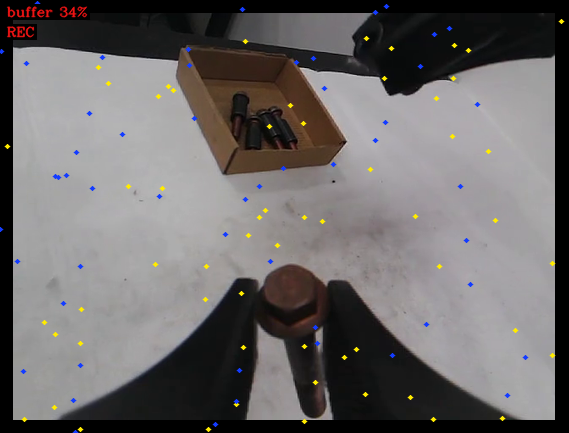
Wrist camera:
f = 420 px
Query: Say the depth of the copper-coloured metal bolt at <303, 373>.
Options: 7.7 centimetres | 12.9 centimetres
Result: 12.9 centimetres
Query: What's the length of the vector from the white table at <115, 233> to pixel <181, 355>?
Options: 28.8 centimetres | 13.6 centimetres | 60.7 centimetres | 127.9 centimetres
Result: 28.8 centimetres
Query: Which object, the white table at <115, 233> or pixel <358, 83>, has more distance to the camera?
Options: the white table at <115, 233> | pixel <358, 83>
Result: pixel <358, 83>
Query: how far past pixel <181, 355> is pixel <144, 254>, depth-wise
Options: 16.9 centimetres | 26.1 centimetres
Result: 26.1 centimetres
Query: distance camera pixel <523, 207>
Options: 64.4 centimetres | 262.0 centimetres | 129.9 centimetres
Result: 64.4 centimetres
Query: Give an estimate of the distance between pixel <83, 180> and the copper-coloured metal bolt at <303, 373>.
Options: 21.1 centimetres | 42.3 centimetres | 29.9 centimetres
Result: 29.9 centimetres
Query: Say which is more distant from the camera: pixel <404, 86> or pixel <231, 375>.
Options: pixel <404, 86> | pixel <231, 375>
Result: pixel <404, 86>
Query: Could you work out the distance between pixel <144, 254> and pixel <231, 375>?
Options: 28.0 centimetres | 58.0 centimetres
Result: 28.0 centimetres
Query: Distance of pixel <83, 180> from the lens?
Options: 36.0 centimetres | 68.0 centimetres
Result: 36.0 centimetres
